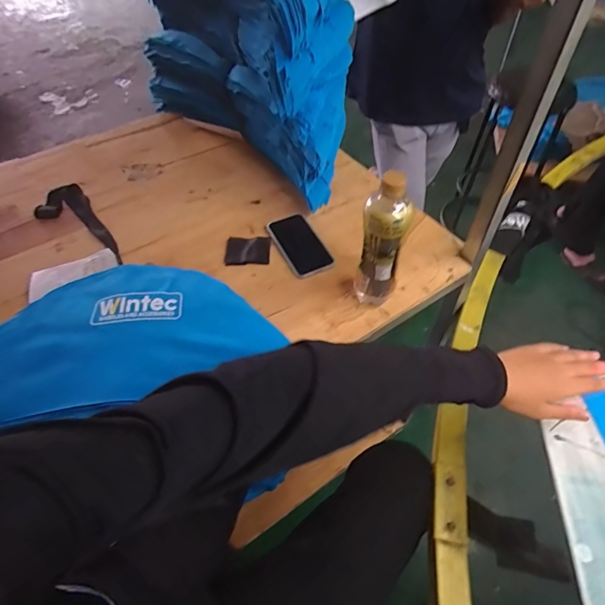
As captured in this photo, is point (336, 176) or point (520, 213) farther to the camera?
point (520, 213)

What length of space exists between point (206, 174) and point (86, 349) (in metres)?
0.456

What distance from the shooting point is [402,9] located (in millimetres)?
892

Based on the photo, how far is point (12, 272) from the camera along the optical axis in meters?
0.701

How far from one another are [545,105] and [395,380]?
1.277 ft

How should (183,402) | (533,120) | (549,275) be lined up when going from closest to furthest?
(183,402) → (533,120) → (549,275)

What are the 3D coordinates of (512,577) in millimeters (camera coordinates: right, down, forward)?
(556, 726, 1069)

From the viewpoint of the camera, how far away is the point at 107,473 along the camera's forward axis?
0.760ft

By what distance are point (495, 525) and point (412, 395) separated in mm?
418

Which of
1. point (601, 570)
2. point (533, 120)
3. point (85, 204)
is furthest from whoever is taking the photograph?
point (85, 204)

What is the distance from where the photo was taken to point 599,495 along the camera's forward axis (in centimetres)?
43.9

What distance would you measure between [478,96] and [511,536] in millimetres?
1086

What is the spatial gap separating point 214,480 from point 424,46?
1.047 m

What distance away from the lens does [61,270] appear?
69.1cm

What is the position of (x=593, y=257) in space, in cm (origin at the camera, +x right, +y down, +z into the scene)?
(122.2, -18.9, 167.8)

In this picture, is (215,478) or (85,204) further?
(85,204)

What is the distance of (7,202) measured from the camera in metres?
0.822

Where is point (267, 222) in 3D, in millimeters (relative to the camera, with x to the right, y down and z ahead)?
(-66, -152, 777)

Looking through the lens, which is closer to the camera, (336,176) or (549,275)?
(336,176)

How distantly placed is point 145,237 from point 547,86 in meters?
0.652

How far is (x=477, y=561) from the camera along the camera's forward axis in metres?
1.113

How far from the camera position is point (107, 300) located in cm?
61.1

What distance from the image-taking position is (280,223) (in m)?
0.760
